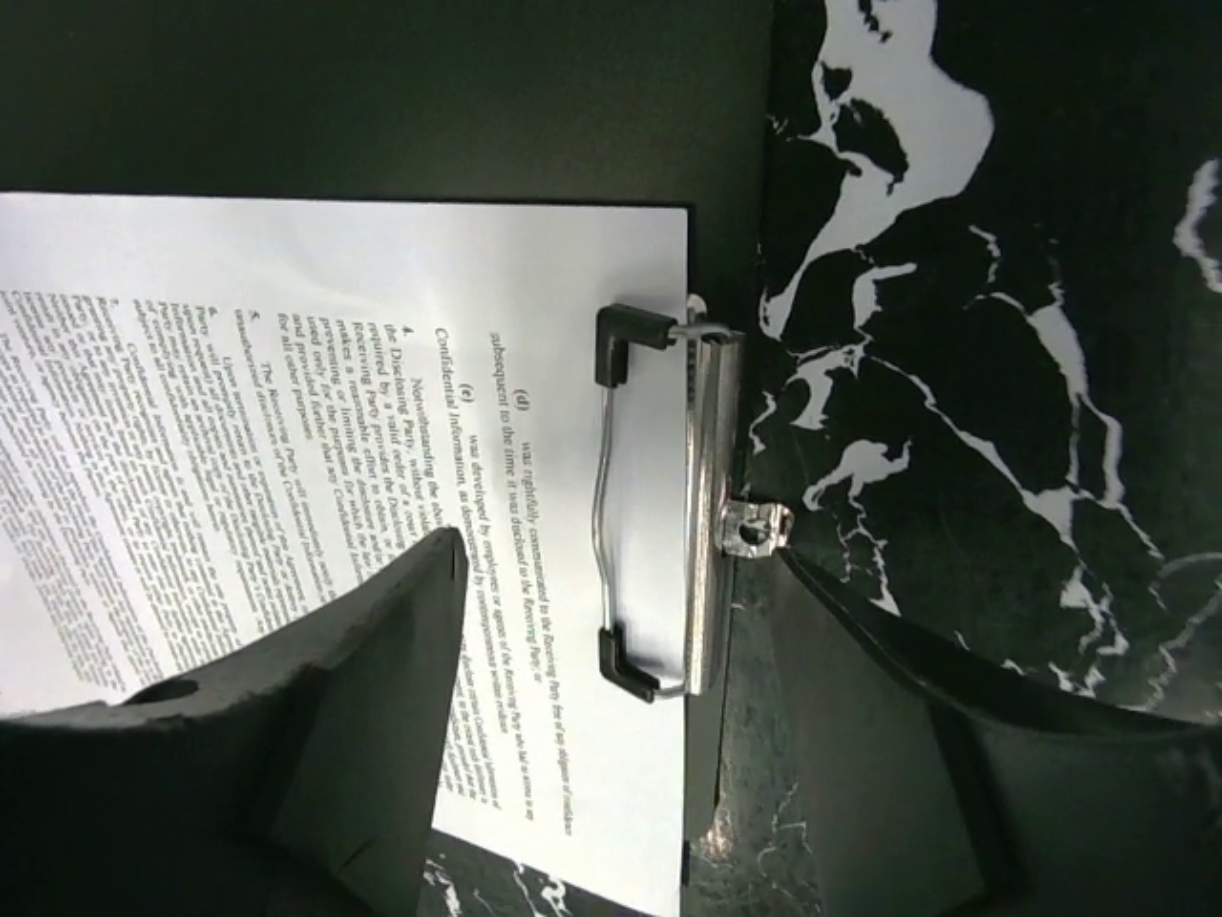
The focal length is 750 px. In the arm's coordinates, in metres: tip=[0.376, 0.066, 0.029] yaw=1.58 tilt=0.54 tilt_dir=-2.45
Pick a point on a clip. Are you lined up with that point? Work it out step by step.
Clip: pixel (709, 501)
Spot straight below the gripper: (643, 514)
Offset right in the picture ≈ 0.015 m
Offset up in the picture ≈ 0.007 m
Picture right, in the arm's axes = (cos(yaw), sin(yaw)) = (cos(1.58), sin(1.58)) = (-0.009, 1.000)
Picture up, in the arm's axes = (-sin(yaw), cos(yaw)) = (-1.000, -0.009)
Move = offset right · picture right + offset up · picture up = 0.015 · (-0.009, 1.000) + 0.007 · (-1.000, -0.009) = (-0.007, 0.015) m
Target = tip + move = (0.376, 0.066) + (-0.007, 0.015) = (0.369, 0.081) m
Length of the move = √((-0.007)² + 0.015²) = 0.017 m
Lined up (within 0.02 m)? 0.017 < 0.02, so yes
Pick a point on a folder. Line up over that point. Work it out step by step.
Folder: pixel (382, 96)
Spot straight below the gripper: (643, 514)
Offset right in the picture ≈ -0.051 m
Offset up in the picture ≈ 0.084 m
Picture right, in the arm's axes = (cos(yaw), sin(yaw)) = (cos(1.58), sin(1.58)) = (-0.009, 1.000)
Picture up, in the arm's axes = (-sin(yaw), cos(yaw)) = (-1.000, -0.009)
Move = offset right · picture right + offset up · picture up = -0.051 · (-0.009, 1.000) + 0.084 · (-1.000, -0.009) = (-0.084, -0.052) m
Target = tip + move = (0.376, 0.066) + (-0.084, -0.052) = (0.292, 0.014) m
Length of the move = √((-0.084)² + (-0.052)²) = 0.099 m
Lined up already (within 0.02 m)? 0.099 ≥ 0.02, so no
